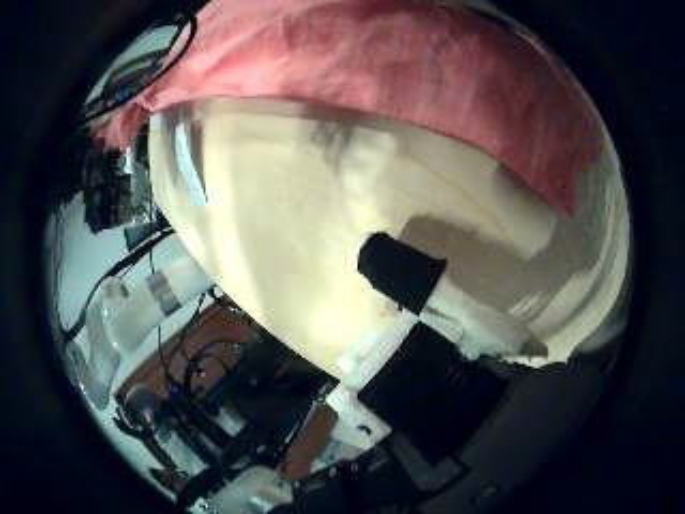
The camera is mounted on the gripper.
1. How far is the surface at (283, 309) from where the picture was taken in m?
0.153 m
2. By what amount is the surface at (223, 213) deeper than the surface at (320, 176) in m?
0.055 m
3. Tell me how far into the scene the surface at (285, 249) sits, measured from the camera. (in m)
0.107 m
